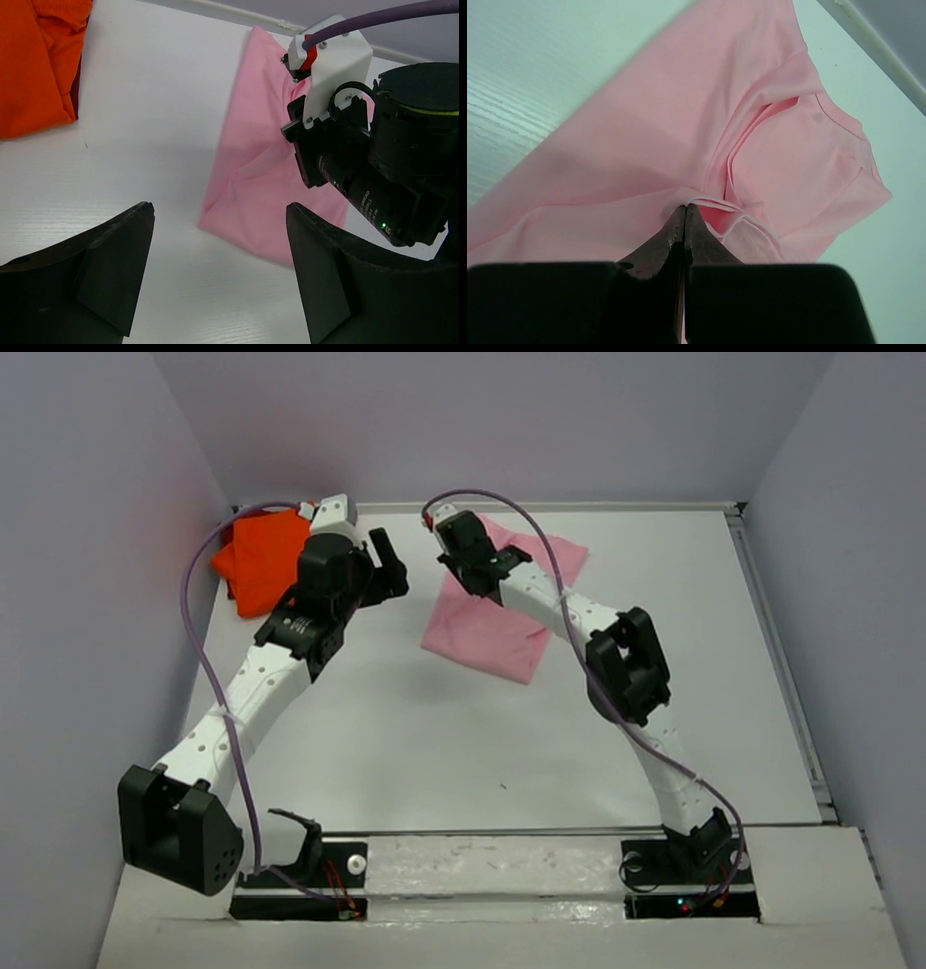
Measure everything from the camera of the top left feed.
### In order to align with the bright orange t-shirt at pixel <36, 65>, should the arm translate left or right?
Left

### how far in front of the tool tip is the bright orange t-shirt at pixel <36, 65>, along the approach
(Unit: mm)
212 mm

